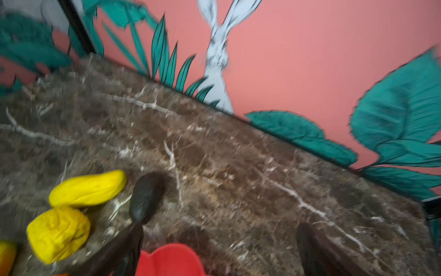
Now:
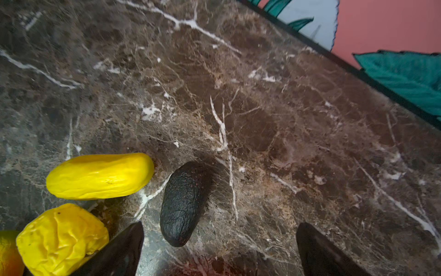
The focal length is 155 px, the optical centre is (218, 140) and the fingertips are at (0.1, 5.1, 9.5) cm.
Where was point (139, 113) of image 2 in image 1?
[117, 154]
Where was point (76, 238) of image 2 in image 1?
[72, 220]
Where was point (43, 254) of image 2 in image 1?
[49, 228]
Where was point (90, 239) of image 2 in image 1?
[80, 221]
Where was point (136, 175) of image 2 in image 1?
[115, 180]
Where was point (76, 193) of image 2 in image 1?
[72, 196]
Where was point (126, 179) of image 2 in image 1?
[108, 182]
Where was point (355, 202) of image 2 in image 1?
[252, 186]
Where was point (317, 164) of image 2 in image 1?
[229, 168]
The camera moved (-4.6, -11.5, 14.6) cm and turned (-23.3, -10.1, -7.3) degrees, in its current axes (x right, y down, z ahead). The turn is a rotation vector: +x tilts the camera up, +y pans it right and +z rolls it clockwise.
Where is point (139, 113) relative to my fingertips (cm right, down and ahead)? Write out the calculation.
Match in image 1: (117, 154)
Lens distortion: small, but non-square pixels can throw off triangulation
Depth by eye: about 23.6 cm
Right of the camera: about -12.1 cm
Down from the camera: about -3.8 cm
From the fingertips = (right, down, depth) - fingertips = (-12.1, -3.8, 23.6) - (0.1, 5.1, 9.5) = (-12.2, -8.9, 14.1) cm
Would the fingertips close on that exact spot? no
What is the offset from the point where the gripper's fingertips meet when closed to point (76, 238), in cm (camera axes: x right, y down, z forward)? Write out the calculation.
Match in image 1: (72, 220)
Lens distortion: small
Corrected for the turn = (72, 220) rotated by (23.3, 10.1, 7.3) degrees = (122, 133)
Parallax in y = 133 - 238 = -105 px
Pixels from centre = 133 - 140 = -7 px
Depth = (focal length * move down - pixels from centre * move ahead) / parallax = (155 * (-11.5) - (-7) * 14.6) / (-105) = (-1782.5 - (-102.2)) / (-105) = -1680.3 / (-105) = 16.0 cm
Right of the camera: about -14.7 cm
Down from the camera: about 9.5 cm
From the fingertips = (right, down, depth) - fingertips = (-14.7, 9.5, 16.0) - (0.1, 5.1, 9.5) = (-14.8, 4.4, 6.5) cm
Would the fingertips close on that exact spot? no
